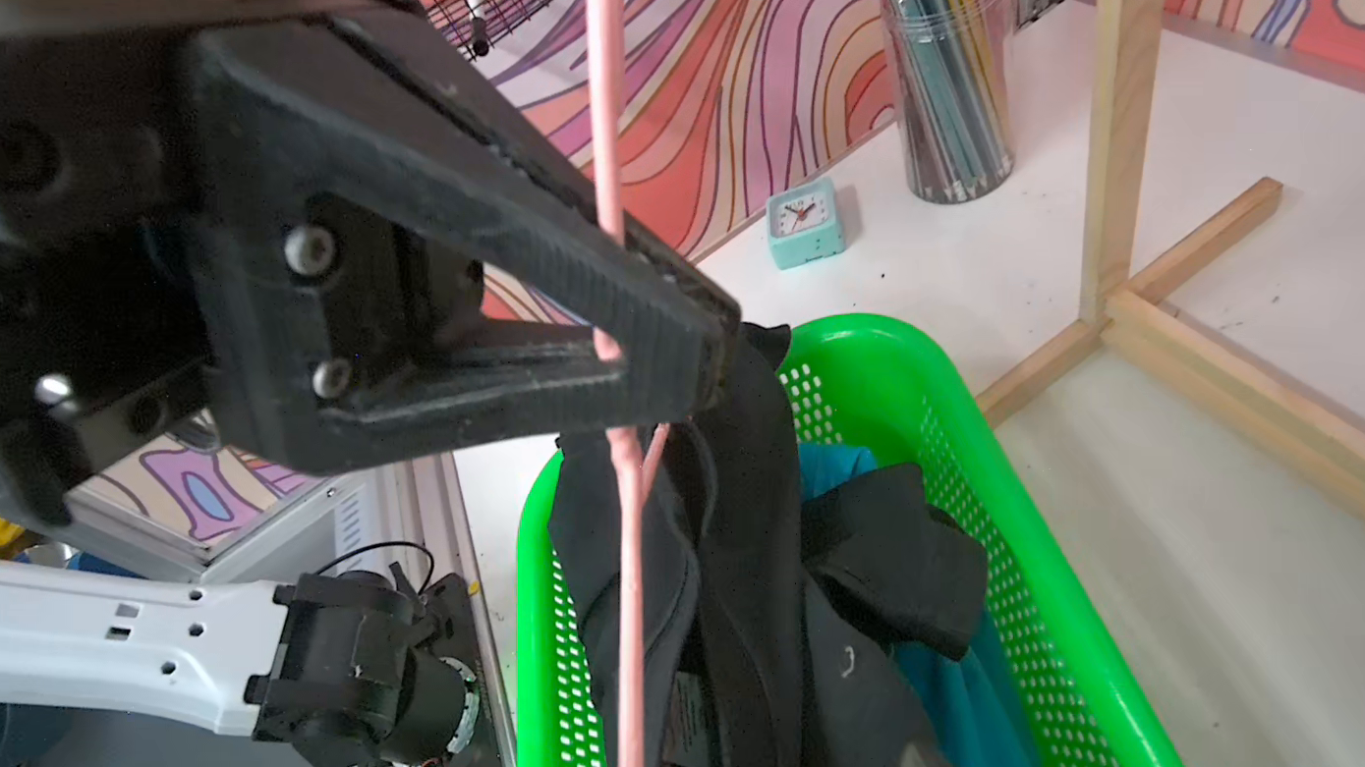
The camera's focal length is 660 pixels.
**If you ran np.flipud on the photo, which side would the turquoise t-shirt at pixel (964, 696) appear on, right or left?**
right

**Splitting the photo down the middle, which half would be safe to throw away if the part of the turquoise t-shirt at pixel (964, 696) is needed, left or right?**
left

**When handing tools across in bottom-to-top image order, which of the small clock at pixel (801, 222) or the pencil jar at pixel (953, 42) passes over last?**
the pencil jar

